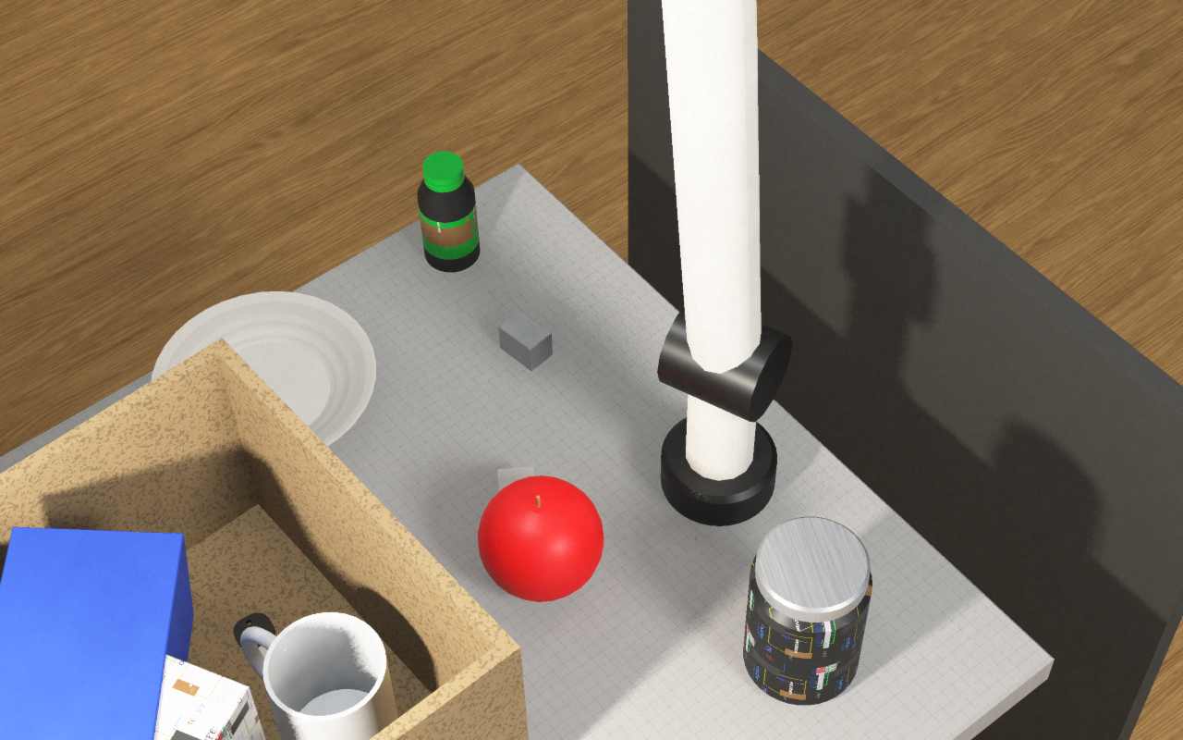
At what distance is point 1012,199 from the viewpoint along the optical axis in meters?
2.369

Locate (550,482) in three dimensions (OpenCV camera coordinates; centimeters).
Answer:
(-2.7, 7.4, 126.6)

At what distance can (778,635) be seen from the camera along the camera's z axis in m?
1.178

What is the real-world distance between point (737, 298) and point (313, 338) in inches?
16.09

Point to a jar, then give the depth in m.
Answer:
(807, 610), 1.151 m

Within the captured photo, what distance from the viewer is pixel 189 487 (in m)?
1.278

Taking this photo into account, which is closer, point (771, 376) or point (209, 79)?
point (771, 376)

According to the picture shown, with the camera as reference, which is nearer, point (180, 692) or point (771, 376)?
point (180, 692)

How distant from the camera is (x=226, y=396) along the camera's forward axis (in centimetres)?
124.5

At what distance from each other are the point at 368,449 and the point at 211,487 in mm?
128

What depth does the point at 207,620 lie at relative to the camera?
4.217 feet

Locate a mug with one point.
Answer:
(324, 677)

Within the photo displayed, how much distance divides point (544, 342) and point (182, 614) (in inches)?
14.53

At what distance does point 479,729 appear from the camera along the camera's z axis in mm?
1107

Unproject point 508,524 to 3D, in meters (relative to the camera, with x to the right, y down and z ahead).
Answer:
(-0.054, 0.100, 1.246)

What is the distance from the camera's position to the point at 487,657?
1.073 m

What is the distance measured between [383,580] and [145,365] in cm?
111.4

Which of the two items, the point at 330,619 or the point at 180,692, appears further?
the point at 330,619

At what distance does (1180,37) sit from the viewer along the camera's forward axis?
2.546 m
